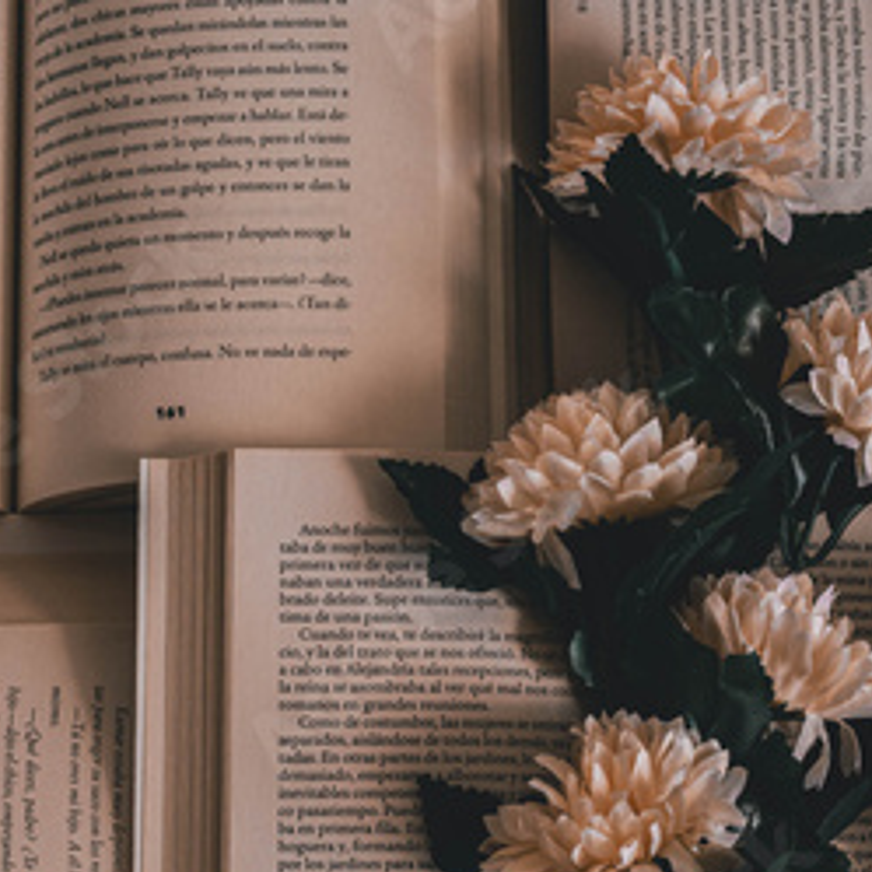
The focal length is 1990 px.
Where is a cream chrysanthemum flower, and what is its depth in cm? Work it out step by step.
Pixel: (695, 138)
Opposite edges: (579, 110), (810, 166)
Span in the image = √((810 − 579)² + (166 − 110)²) = 238 px
Physical span ≈ 5.8 cm
Depth = focal length × physical span ÷ span in the image = 1990 × 5.8 ÷ 238 = 48.5 cm
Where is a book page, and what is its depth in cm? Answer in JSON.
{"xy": [351, 852], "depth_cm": 48.1}
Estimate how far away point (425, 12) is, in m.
0.518
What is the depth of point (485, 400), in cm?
51.4
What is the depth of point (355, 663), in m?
0.487
